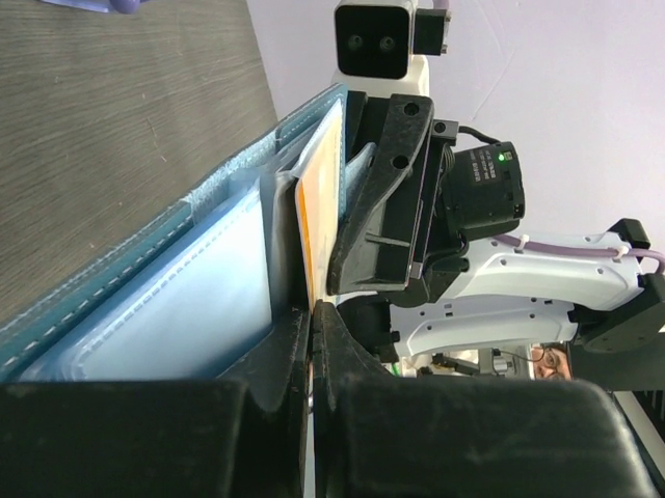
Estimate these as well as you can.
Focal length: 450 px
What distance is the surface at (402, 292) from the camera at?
37cm.

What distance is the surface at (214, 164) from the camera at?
47cm.

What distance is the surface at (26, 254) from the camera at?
23cm.

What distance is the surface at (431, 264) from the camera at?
36cm.

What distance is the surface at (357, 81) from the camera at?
27cm.

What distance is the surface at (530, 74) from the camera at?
68cm.

